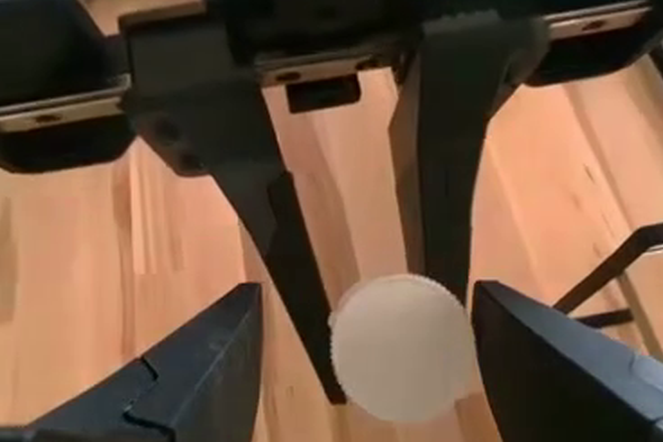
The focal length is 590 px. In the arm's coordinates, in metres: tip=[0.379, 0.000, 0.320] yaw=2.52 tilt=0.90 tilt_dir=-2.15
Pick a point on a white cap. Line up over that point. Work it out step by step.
White cap: pixel (404, 336)
Spot straight below the gripper: (377, 314)
Offset right in the image: about 0.005 m
Offset up in the image: about -0.004 m
Image right, in the arm's axes = (cos(yaw), sin(yaw)) = (cos(2.52), sin(2.52)) = (-0.813, 0.582)
Image up, in the arm's axes = (-sin(yaw), cos(yaw)) = (-0.582, -0.813)
Move = offset right * image right + offset up * image up = 0.005 * (-0.813, 0.582) + (-0.004) * (-0.582, -0.813) = (-0.002, 0.006) m
Target = tip + move = (0.379, 0.000) + (-0.002, 0.006) = (0.377, 0.006) m
Distance to move = sqrt((-0.002)^2 + 0.006^2) = 0.006 m
Lined up before the move (within 0.02 m)? 0.006 < 0.02, so yes
